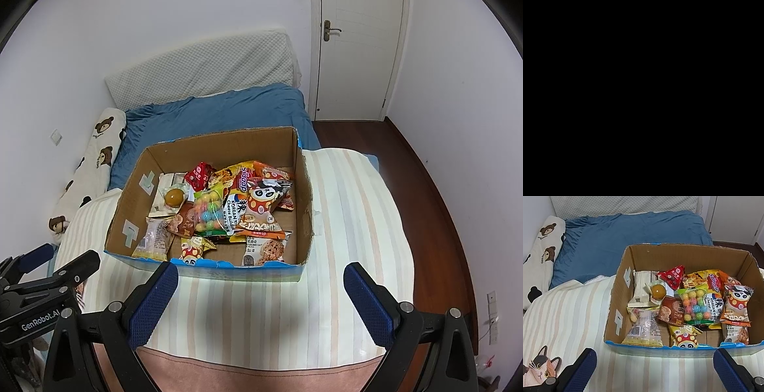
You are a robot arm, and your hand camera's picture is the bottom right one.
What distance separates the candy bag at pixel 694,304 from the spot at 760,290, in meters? The actual distance between the candy bag at pixel 694,304 and the spot at 760,290 is close to 0.170 meters.
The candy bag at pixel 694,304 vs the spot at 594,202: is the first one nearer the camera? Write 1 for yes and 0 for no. 1
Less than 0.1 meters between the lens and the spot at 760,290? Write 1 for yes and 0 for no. 0
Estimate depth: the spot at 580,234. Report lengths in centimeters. Measured from the camera, the spot at 580,234 is 119.6 centimeters away.
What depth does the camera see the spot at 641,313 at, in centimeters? From where the picture was taken, the spot at 641,313 is about 31.8 centimeters away.
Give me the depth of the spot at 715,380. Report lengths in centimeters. Seen from the camera, the spot at 715,380 lies at a depth of 25.9 centimeters.
